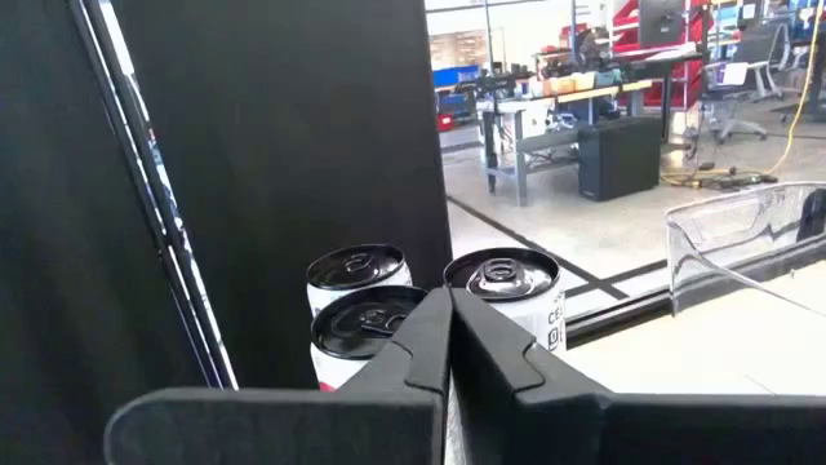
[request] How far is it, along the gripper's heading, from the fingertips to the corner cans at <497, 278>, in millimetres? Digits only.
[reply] 81
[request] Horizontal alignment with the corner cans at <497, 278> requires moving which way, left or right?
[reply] right
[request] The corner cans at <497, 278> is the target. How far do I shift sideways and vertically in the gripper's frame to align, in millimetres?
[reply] right: 28; down: 30
